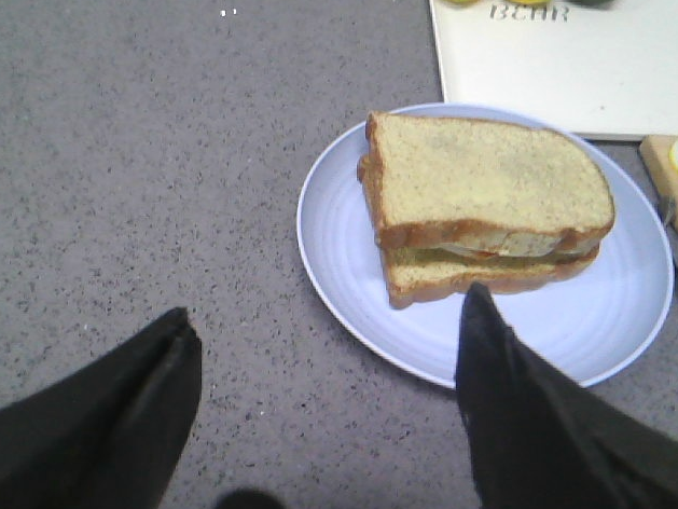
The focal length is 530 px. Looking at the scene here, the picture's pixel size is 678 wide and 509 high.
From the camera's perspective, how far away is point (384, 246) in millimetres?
290

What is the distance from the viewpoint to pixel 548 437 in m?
0.080

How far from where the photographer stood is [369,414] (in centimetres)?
28.6

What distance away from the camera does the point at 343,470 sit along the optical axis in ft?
0.885

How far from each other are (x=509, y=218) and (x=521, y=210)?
1.1cm

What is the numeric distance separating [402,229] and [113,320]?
0.177 metres

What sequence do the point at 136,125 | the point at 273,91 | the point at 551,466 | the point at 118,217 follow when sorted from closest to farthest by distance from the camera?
1. the point at 551,466
2. the point at 118,217
3. the point at 136,125
4. the point at 273,91

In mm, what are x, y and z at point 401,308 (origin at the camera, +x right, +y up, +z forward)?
(38, -33, 321)

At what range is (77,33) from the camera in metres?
0.482

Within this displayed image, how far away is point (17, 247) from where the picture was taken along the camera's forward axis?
34.3cm

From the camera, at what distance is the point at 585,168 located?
32.2 centimetres

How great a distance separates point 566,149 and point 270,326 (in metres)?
0.214

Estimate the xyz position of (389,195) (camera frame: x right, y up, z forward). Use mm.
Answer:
(28, 33, 295)

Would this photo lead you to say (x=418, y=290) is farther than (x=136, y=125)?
No

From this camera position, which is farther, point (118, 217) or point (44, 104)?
point (44, 104)

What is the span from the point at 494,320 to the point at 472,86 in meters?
0.388

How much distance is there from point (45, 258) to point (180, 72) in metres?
0.202

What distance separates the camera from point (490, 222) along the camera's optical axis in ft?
0.935

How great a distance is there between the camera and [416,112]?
38.8 centimetres

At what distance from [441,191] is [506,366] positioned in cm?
21.3

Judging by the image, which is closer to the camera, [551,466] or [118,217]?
[551,466]

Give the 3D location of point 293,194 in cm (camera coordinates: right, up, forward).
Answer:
(-3.2, 4.3, 37.6)

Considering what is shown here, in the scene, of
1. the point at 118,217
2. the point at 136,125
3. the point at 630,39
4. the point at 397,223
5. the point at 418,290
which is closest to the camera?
the point at 397,223
